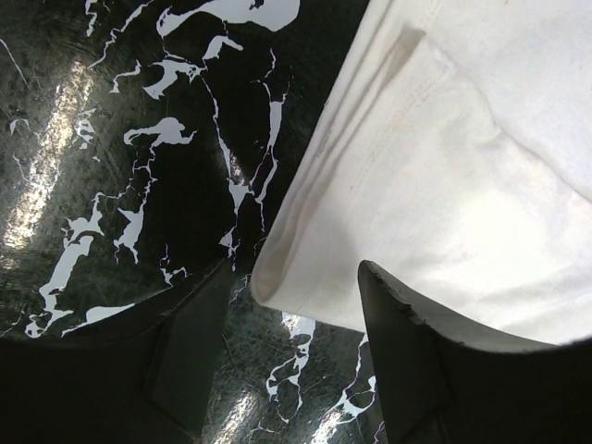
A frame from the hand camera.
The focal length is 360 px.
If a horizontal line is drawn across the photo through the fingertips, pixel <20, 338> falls below it.
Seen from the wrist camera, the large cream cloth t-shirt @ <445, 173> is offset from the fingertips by 72 mm to the right.
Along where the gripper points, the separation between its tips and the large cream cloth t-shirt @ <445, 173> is 49 mm.
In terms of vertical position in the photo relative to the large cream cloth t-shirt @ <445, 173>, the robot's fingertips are further down.
